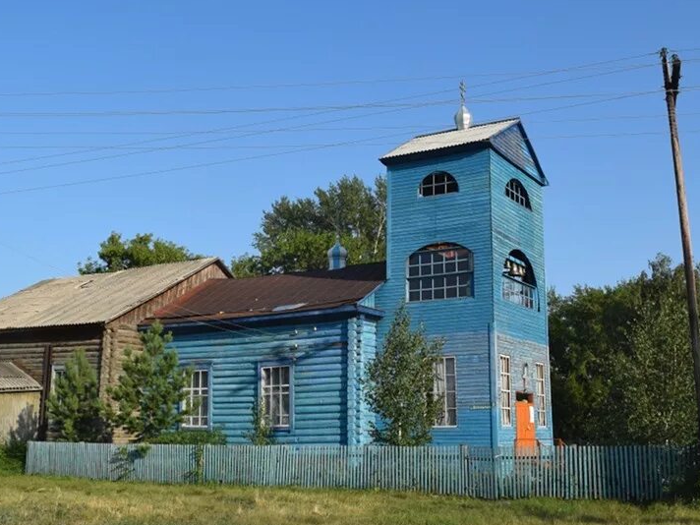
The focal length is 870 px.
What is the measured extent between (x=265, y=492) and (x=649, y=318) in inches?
395

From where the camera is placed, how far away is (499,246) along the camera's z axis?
81.0 feet

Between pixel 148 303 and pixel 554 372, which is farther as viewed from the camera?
pixel 554 372

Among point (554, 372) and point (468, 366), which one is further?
point (554, 372)

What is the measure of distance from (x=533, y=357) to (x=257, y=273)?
101 feet

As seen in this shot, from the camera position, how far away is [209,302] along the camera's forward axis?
29427 mm

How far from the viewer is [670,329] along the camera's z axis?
20.3 metres

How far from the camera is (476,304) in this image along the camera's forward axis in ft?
78.7

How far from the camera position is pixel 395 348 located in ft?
69.3

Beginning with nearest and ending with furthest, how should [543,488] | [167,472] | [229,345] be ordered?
[543,488], [167,472], [229,345]

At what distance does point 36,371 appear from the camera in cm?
2983

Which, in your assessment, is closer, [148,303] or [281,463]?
[281,463]

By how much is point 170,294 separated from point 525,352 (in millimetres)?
12583

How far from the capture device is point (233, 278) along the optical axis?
33.2 m

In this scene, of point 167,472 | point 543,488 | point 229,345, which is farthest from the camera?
point 229,345

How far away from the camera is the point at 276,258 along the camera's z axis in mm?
53238

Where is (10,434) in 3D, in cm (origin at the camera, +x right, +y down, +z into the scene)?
(-1102, 557, 2846)

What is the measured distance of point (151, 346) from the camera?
82.9ft

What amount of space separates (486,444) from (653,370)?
16.3ft

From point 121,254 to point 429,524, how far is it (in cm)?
3848

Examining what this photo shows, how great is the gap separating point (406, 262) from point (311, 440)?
5.80 metres

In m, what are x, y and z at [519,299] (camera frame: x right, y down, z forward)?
(5.07, 1.10, 26.01)

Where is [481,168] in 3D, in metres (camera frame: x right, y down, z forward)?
(3.77, -2.69, 25.01)
